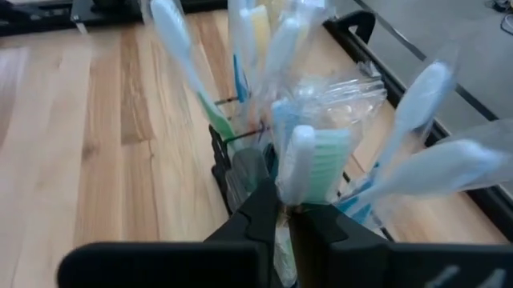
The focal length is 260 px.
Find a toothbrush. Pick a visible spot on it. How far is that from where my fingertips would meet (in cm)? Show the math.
Where the fingertips would meet: at (281, 189), depth ≈ 10.9 cm
Toothbrush: at (438, 171), depth ≈ 8.2 cm
Ahead = object depth - fingertip depth = 8.2 - 10.9 = -2.7 cm
Right of the fingertips ≈ 4.8 cm
Down from the fingertips ≈ -1.0 cm
Total distance = sqrt(ahead^2 + right^2 + down^2) = sqrt((-2.7)^2 + 4.8^2 + (-1.0)^2) = 5.6 cm
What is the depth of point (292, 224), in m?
0.090
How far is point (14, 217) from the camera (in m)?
0.254
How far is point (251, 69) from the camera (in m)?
0.159
